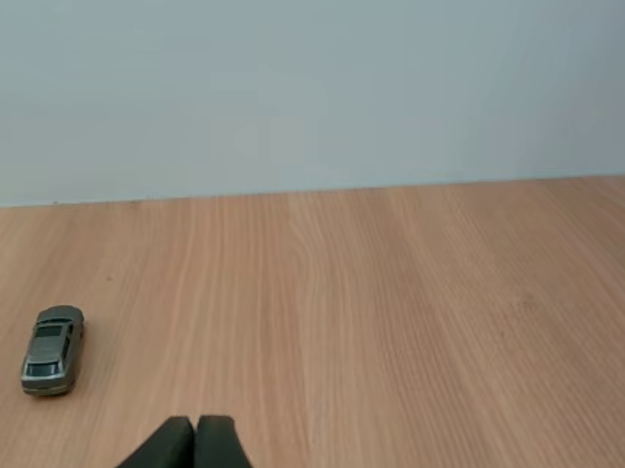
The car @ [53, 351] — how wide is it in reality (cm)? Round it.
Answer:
Something like 3 centimeters.
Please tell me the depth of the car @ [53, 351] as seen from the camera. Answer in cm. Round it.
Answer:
30 centimeters or so.
